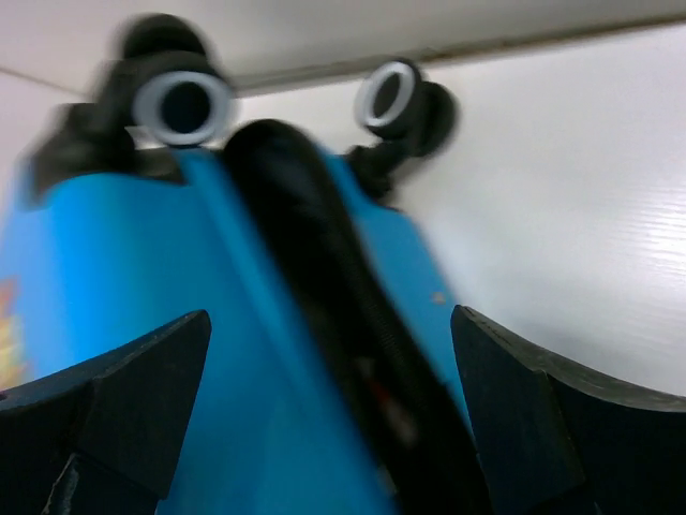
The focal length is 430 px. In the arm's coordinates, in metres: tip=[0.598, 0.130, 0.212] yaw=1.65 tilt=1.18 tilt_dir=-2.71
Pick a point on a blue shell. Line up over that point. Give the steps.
Blue shell: at (140, 323)
Spot straight below the gripper: (380, 317)
Gap right in the image ≈ -0.049 m
Gap up in the image ≈ -0.002 m
Image right, in the arm's axes = (cos(yaw), sin(yaw)) = (cos(1.65), sin(1.65)) = (-0.079, 0.997)
Image up, in the arm's axes = (-sin(yaw), cos(yaw)) = (-0.997, -0.079)
Move = gap right × image right + gap up × image up = -0.049 × (-0.079, 0.997) + (-0.002) × (-0.997, -0.079) = (0.006, -0.049) m
Target = tip + move = (0.598, 0.130) + (0.006, -0.049) = (0.604, 0.081) m
Length of the move = √(0.006² + (-0.049)²) = 0.049 m
Lined up before moving (within 0.02 m)? 0.049 ≥ 0.02, so no
